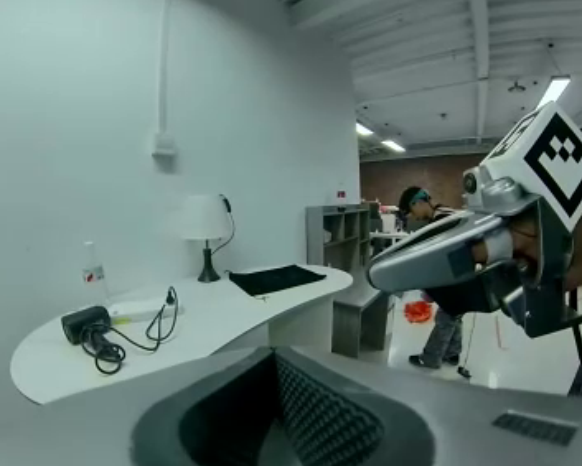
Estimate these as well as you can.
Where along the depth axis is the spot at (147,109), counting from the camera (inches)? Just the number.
33.0
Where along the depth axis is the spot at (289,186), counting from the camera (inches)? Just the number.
61.1
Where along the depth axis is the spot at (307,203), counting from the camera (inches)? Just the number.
67.4
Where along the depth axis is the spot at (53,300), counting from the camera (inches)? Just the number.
24.0
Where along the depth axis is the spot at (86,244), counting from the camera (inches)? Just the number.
24.2
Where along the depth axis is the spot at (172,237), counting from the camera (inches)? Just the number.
38.1
